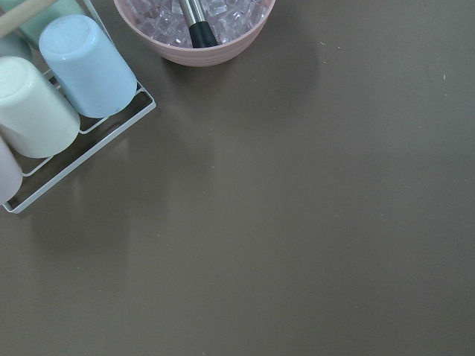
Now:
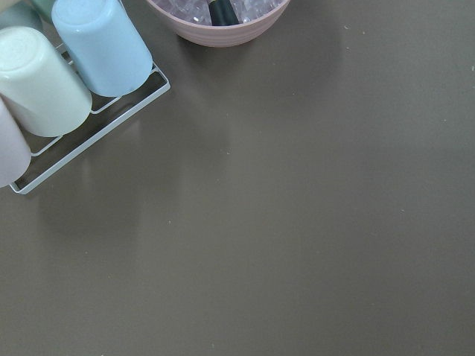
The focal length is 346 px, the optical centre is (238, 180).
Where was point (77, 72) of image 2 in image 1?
[64, 96]
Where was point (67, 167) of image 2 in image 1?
[58, 186]
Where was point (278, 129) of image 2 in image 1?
[261, 142]
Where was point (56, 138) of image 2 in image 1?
[46, 158]
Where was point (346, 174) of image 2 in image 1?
[327, 183]
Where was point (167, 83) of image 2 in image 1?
[152, 101]
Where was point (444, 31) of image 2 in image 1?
[415, 43]
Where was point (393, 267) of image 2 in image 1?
[375, 270]
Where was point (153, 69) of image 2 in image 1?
[139, 89]
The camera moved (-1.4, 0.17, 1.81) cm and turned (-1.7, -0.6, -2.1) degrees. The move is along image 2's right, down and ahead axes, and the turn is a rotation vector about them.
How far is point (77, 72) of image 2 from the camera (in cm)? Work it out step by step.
In image 1: (64, 96)
Lens distortion: small
Without the rotation = (64, 96) rotated by (1.7, 0.6, 2.1) degrees = (71, 79)
Disparity in y = 79 - 72 = 7 px, too small to triangulate
Depth by eye ≈ 34.5 cm
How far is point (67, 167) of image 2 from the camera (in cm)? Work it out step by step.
In image 1: (58, 186)
Lens distortion: small
Without the rotation = (58, 186) rotated by (1.7, 0.6, 2.1) degrees = (63, 169)
Disparity in x = 63 - 67 = -4 px, too small to triangulate
Depth by eye ≈ 42.7 cm
